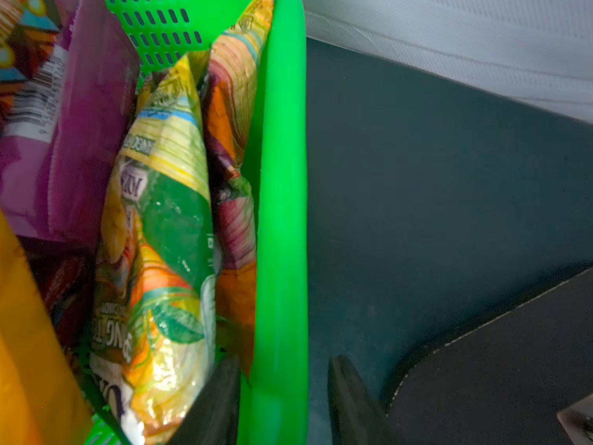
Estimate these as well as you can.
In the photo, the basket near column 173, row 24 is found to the left of the gripper.
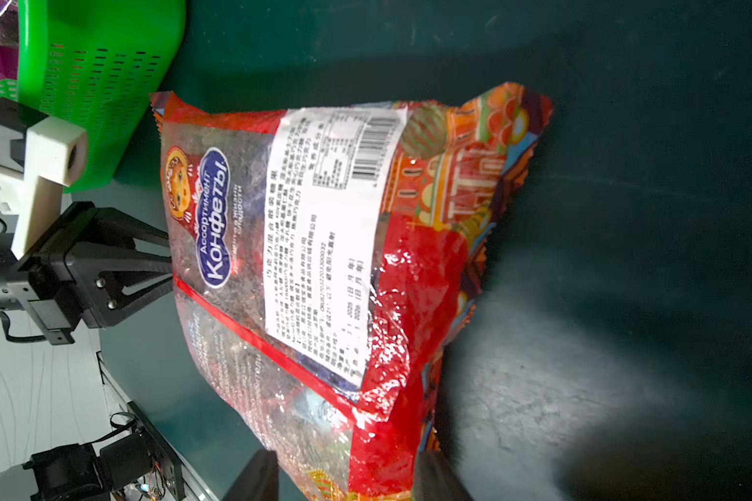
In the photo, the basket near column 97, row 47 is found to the left of the gripper.
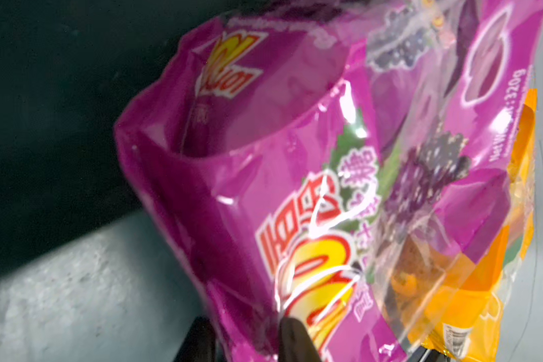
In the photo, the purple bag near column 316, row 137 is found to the right of the gripper.
